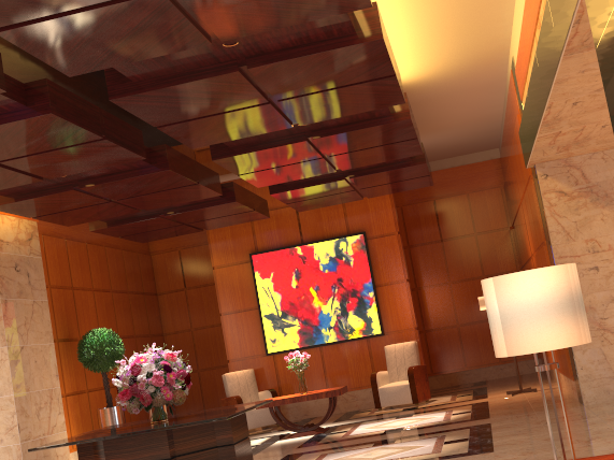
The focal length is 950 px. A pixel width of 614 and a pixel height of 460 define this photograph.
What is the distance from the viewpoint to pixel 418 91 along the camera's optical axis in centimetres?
1250

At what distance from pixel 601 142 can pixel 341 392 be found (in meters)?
4.82

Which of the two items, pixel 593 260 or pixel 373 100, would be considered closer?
pixel 373 100

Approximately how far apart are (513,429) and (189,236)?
10.3 m

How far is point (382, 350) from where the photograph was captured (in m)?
15.6

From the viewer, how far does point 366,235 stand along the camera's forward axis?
15742 mm

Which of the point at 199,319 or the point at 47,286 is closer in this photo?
the point at 47,286

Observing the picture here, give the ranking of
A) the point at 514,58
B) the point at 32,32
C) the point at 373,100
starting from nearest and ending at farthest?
the point at 32,32 → the point at 373,100 → the point at 514,58

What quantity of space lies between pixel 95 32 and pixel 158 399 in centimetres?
317

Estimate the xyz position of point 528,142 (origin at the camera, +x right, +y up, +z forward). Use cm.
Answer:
(231, 91, 996)

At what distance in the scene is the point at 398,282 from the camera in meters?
15.6

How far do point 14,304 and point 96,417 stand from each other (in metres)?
3.26

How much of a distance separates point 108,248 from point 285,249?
3149 mm

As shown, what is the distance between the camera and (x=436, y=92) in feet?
41.7

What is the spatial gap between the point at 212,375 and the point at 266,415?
3.53 m

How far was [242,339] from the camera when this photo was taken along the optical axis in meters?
16.0

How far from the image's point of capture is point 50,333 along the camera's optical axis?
509 inches

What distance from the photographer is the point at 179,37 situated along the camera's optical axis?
20.5 feet

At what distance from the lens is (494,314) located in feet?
10.9

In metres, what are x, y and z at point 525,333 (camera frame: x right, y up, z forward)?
(0.74, -0.35, 3.22)

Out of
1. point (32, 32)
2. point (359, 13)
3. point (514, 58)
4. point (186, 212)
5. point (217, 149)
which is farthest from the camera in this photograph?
point (186, 212)

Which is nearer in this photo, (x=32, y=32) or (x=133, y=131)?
(x=32, y=32)

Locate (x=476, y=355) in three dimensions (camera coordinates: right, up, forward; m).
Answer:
(3.11, -2.30, 17.44)
